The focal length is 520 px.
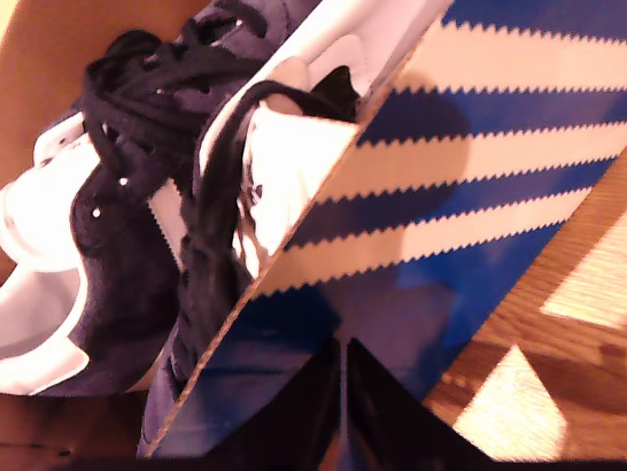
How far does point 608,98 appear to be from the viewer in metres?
0.139

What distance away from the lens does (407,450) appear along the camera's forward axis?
7.9 centimetres

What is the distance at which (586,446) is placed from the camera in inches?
6.22

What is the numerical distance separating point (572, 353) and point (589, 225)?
4.2 cm

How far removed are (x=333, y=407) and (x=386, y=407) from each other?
18mm

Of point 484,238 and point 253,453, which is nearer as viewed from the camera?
point 253,453

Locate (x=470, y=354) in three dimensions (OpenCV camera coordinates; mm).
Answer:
(57, 43, 187)

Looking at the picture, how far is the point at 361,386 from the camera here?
0.102 metres

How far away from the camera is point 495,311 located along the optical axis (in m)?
0.183

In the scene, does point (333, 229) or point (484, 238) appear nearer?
point (333, 229)

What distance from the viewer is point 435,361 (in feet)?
0.580

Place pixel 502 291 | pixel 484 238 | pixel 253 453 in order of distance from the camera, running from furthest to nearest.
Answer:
pixel 502 291
pixel 484 238
pixel 253 453

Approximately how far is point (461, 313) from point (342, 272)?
0.064 m

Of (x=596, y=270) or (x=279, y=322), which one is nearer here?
(x=279, y=322)

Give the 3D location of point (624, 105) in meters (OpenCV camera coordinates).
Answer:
(0.088, -0.037, 0.146)

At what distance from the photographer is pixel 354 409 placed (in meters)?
0.106

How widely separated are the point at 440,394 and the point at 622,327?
2.61 inches

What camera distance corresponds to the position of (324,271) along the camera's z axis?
0.378 feet

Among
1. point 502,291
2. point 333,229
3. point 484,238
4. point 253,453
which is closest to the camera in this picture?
point 253,453

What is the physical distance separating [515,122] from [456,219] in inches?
1.08

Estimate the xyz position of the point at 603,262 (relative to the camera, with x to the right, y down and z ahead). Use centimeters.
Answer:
(9.3, 0.9, 16.4)

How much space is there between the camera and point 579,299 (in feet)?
0.547

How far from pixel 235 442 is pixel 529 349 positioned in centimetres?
12.5
